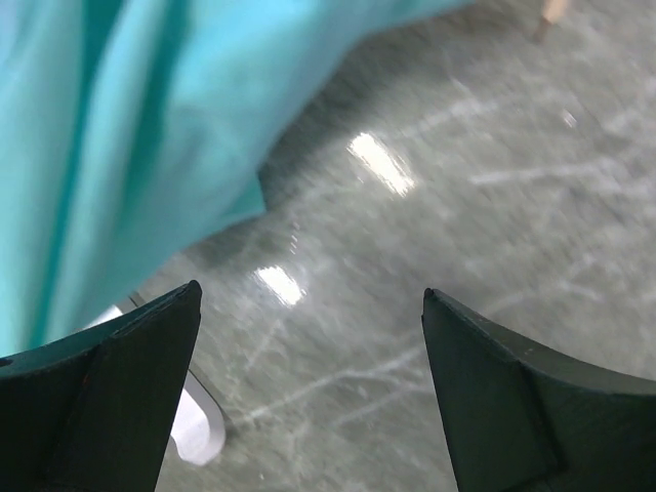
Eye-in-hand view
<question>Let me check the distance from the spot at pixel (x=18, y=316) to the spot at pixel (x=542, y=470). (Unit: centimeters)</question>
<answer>Roughly 17.6 centimeters.</answer>
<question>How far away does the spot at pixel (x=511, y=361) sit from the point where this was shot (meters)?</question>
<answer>It's roughly 0.081 meters from the lens.</answer>
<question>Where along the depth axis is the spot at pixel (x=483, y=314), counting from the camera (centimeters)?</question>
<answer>Somewhere near 25.6 centimeters.</answer>
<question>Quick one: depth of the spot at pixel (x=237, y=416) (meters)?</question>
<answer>Roughly 0.284 meters.</answer>
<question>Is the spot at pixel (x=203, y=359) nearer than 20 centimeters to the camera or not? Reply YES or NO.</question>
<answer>NO</answer>
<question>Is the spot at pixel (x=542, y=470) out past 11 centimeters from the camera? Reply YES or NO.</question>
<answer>NO</answer>
